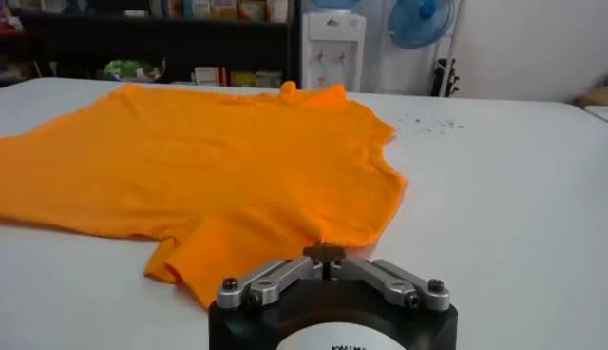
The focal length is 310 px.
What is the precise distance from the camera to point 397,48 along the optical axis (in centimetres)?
183.6

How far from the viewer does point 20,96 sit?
624 millimetres

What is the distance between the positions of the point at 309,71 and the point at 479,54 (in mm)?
1044

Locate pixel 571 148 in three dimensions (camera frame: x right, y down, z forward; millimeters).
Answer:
(393, -41, 459)

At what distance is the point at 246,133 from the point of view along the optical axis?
48.2 cm

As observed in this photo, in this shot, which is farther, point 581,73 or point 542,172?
point 581,73

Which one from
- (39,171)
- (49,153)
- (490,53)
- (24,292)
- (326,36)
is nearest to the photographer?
(24,292)

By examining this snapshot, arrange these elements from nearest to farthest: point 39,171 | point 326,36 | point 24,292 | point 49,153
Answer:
point 24,292 < point 39,171 < point 49,153 < point 326,36

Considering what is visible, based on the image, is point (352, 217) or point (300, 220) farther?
point (352, 217)

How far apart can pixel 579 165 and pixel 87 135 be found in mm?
707

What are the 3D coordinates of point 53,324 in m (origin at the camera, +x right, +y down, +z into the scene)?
(-0.173, 0.101, 0.210)

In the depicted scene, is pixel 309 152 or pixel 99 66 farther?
pixel 99 66

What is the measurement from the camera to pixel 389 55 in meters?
1.863

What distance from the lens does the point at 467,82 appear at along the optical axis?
1.900 meters

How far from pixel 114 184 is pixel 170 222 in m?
0.109

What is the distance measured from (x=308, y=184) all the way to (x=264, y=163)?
0.075 meters

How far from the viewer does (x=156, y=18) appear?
5.422 ft

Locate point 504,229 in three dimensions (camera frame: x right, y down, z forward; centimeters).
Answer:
(19.4, 5.2, 30.3)

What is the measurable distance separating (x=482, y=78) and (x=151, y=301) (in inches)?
84.29

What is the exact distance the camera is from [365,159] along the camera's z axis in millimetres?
408

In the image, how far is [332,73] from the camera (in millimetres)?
1596

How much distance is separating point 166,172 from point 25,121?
0.341m

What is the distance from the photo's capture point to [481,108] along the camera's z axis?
1.995 ft
